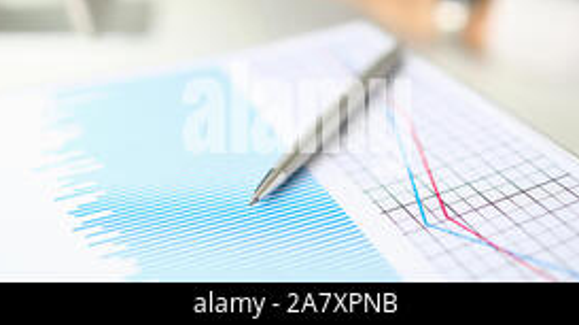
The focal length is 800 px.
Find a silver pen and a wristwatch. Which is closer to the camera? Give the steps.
Silver pen: pixel (327, 124), depth ≈ 38.4 cm
Wristwatch: pixel (459, 5), depth ≈ 60.4 cm
Depths: 38.4 < 60.4
Answer: silver pen
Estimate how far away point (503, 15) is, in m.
0.585
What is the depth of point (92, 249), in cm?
31.6
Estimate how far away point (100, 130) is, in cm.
39.4
